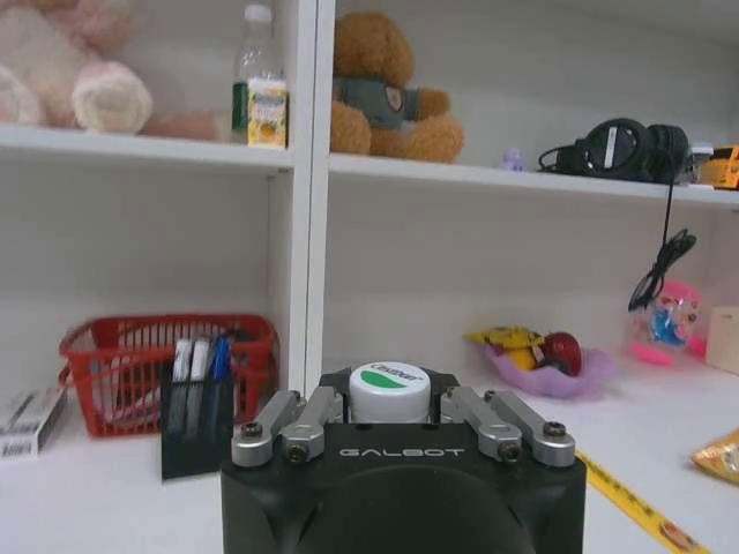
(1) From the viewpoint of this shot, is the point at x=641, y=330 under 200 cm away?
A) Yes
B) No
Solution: A) Yes
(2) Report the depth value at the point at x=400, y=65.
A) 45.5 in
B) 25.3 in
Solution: B) 25.3 in
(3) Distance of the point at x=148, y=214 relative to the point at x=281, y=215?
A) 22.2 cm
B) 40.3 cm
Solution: A) 22.2 cm
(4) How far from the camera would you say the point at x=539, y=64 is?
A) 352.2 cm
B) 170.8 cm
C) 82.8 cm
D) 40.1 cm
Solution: C) 82.8 cm
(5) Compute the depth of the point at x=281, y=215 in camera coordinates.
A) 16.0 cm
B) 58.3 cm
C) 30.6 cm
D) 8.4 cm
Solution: B) 58.3 cm
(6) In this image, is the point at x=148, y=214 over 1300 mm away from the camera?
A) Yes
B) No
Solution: B) No
